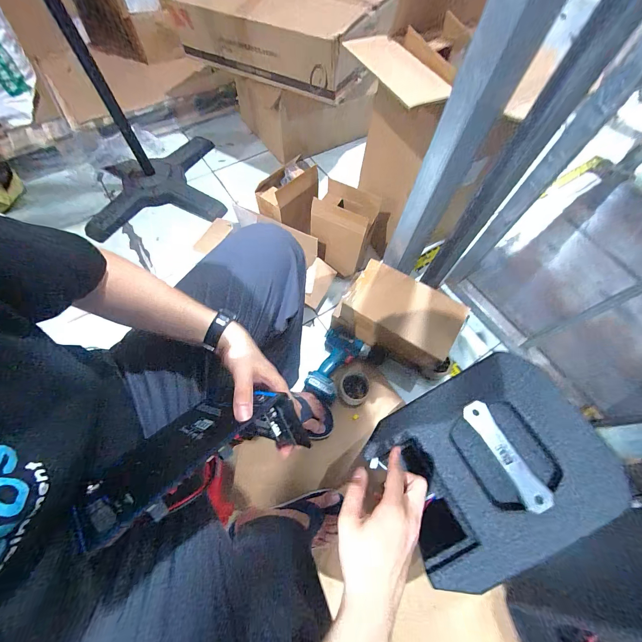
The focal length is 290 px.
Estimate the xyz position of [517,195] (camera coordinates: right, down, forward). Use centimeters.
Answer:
(44.2, -28.1, 64.7)

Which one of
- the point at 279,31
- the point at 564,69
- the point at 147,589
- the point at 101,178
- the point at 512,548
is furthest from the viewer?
the point at 101,178

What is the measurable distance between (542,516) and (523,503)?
0.023m

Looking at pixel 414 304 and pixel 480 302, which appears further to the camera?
pixel 480 302

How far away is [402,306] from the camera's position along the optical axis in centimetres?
75.0

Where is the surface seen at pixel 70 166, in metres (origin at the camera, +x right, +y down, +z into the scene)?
(-0.984, -0.606, 1.133)

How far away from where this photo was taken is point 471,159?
22.54 inches

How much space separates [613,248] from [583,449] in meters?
0.958

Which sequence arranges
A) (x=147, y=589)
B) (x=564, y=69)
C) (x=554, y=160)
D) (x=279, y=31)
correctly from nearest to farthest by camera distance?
(x=147, y=589) < (x=564, y=69) < (x=554, y=160) < (x=279, y=31)

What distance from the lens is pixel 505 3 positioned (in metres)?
0.343

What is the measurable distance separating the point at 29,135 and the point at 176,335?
53.03 inches

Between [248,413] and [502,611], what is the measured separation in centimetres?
77.1

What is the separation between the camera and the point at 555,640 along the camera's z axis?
1.786 ft

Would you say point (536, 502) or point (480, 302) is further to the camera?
point (480, 302)

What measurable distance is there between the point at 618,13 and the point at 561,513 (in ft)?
2.133

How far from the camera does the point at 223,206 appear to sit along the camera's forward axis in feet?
3.740

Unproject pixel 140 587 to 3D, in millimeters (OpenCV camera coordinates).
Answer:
(-205, 303, 328)

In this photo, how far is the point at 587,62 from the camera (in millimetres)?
419

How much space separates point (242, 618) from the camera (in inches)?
12.93

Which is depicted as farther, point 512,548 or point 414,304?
point 414,304

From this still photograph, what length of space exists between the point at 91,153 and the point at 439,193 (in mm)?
1325

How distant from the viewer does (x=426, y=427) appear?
0.460 metres

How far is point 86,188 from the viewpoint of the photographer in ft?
3.745
